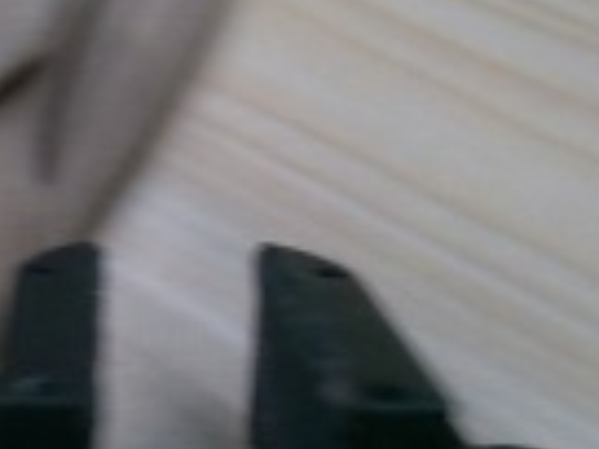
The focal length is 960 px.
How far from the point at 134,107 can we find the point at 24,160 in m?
0.023

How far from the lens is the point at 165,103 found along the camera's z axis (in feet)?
0.476

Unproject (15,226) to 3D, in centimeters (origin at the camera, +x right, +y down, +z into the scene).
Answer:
(-3.5, 0.0, 11.4)

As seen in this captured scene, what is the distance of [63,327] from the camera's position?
79 mm

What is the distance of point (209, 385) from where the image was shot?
0.409ft

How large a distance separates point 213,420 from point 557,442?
0.141ft

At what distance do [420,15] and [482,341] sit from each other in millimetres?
57

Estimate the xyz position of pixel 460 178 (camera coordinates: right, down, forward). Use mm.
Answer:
(22, -7, 148)

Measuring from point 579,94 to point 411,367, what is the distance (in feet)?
0.302

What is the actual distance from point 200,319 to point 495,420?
0.129 feet

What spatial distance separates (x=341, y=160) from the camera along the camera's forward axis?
14.6cm

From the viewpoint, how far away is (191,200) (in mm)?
138

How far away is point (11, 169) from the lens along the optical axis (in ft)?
0.396

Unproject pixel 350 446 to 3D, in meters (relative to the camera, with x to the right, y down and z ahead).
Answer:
(0.003, 0.016, 0.072)

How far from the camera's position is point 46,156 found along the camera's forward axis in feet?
0.419

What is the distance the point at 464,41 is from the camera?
0.529ft

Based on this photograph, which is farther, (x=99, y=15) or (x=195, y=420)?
(x=99, y=15)

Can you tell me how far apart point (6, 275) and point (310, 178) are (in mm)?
55

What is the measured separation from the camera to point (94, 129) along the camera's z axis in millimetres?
135
